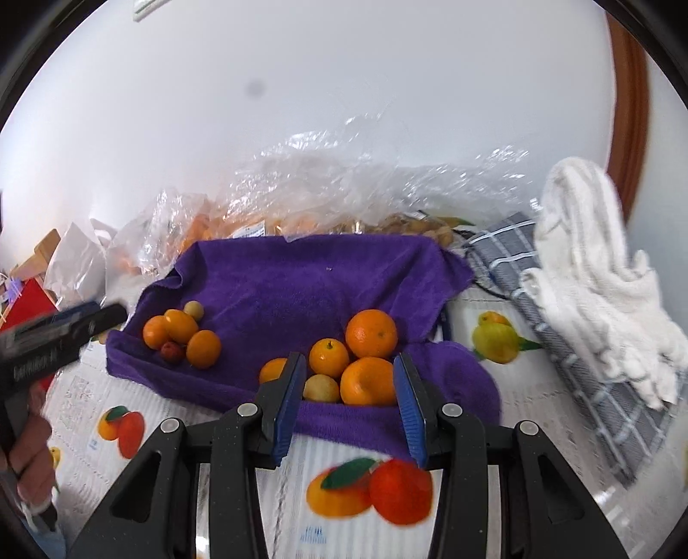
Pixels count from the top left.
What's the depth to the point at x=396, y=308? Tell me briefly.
In this image, the depth of the point at x=396, y=308 is roughly 247 mm.

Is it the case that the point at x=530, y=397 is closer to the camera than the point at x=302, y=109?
yes

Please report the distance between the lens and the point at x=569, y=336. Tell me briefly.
The estimated depth of the point at x=569, y=336 from the camera is 168 mm.

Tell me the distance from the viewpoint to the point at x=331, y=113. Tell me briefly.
The camera is separated from the point at x=331, y=113 by 311 mm.

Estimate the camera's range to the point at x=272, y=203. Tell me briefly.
The depth of the point at x=272, y=203 is 337 mm.

